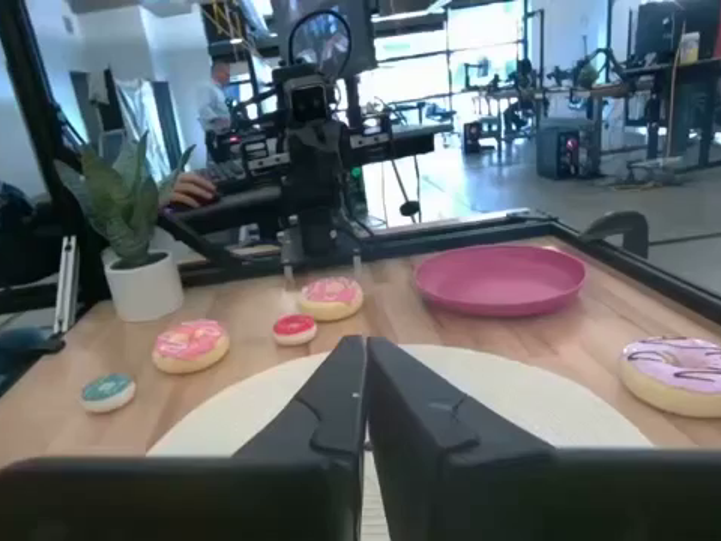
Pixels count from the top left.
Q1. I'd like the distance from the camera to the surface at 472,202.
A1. 4121mm.

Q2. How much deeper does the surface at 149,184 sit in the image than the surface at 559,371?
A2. 173mm.

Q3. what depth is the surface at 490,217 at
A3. 842mm.

